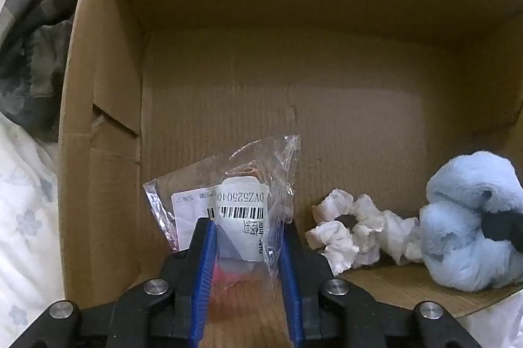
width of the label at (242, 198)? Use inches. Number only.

0.7

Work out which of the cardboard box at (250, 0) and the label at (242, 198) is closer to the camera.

label

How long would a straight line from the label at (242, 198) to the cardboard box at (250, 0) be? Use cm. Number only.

13.4

